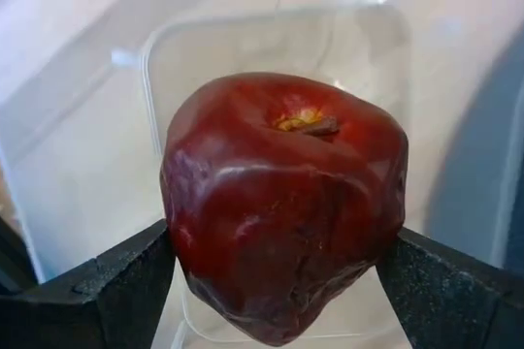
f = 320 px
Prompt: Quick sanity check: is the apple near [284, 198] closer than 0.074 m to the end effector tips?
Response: yes

